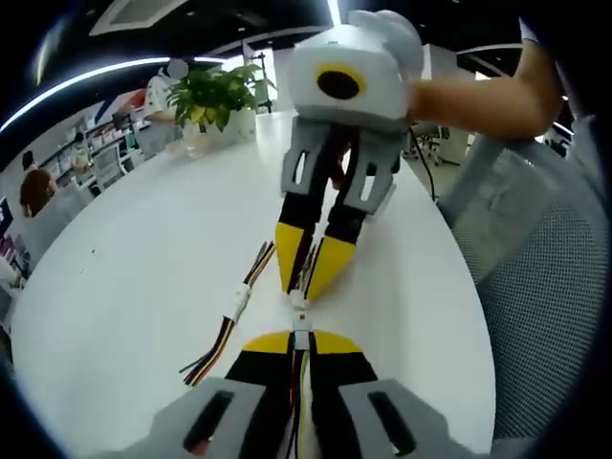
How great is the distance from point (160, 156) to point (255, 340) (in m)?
1.15

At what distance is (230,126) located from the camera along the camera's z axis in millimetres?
573

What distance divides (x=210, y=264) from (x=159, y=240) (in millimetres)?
122

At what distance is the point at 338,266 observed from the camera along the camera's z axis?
0.13 m

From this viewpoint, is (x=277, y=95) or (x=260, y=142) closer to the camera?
(x=260, y=142)

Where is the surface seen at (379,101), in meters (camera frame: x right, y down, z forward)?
(0.043, -0.078, 0.090)

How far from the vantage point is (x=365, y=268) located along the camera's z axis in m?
0.18

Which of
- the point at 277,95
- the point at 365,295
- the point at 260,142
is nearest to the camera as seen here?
the point at 365,295

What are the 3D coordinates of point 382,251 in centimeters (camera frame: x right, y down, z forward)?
(8.3, 1.4, 20.0)

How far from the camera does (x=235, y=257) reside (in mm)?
207

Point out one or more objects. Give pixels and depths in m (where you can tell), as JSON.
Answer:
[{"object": "mesh chair", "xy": [535, 277]}, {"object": "round white table", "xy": [143, 249], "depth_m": 0.229}, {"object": "potted plant", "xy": [215, 91], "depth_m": 0.467}]

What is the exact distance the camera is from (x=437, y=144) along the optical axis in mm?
2453

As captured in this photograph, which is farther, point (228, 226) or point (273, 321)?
point (228, 226)

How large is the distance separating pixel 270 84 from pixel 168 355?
81.5 cm

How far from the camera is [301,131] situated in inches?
5.45

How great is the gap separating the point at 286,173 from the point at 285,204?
0.02m

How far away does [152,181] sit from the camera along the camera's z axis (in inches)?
18.81

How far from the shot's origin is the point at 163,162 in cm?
66.2
